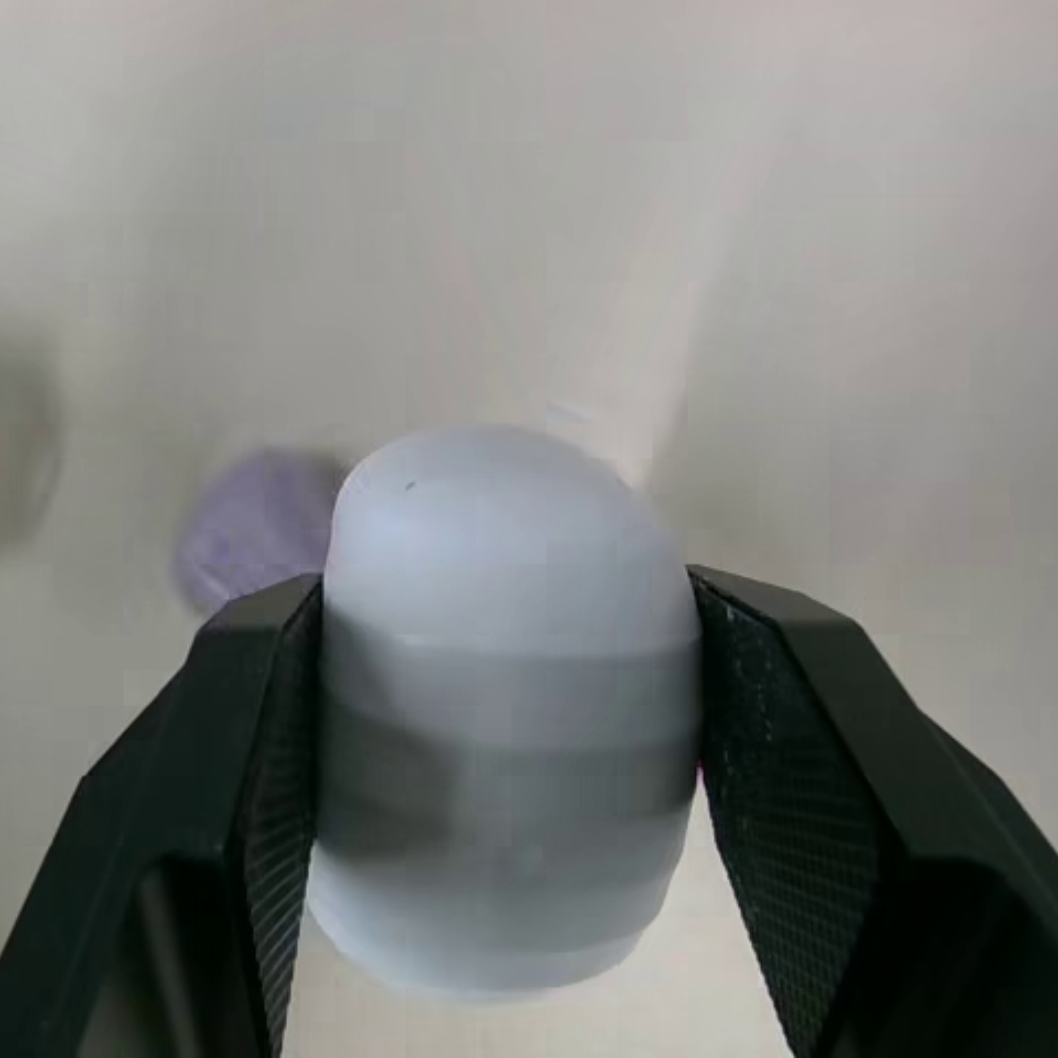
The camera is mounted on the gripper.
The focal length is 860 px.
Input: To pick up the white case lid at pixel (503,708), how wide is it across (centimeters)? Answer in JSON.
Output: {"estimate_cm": 3.8}
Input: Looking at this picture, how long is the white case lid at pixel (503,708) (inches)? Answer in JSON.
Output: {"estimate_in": 2.2}
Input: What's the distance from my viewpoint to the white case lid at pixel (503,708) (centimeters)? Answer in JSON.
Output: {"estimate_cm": 7.7}
